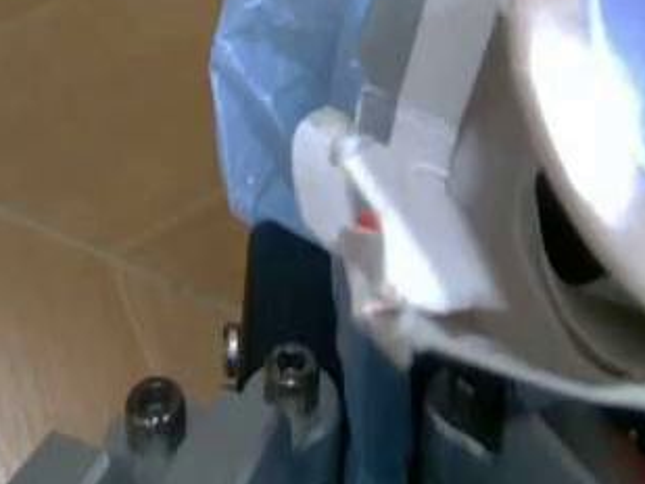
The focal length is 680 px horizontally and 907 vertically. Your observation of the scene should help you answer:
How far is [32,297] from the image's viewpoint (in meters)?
0.388

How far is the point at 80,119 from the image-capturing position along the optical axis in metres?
0.427

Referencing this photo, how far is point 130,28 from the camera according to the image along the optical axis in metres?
0.456

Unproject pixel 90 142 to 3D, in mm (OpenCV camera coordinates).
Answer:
(-148, -47, 425)

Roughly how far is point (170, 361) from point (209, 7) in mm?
197

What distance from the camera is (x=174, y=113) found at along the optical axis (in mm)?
449

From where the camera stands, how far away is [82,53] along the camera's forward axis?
44.0cm

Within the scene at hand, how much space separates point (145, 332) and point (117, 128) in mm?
104

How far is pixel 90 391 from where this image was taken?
385mm

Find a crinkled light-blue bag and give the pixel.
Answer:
[299, 13]

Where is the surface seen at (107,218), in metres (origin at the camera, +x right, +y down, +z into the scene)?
(-0.134, -0.011, 0.415)

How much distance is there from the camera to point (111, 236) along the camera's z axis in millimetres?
413

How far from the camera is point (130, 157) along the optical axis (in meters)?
0.430
